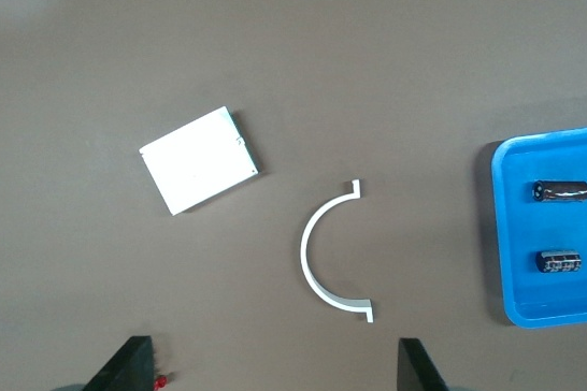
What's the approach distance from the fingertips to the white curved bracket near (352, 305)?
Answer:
40.9 centimetres
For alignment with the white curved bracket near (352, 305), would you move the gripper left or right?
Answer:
right
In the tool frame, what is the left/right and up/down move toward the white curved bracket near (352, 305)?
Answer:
right by 8.0 centimetres / down by 11.7 centimetres
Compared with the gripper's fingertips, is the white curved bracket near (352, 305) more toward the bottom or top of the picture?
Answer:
top
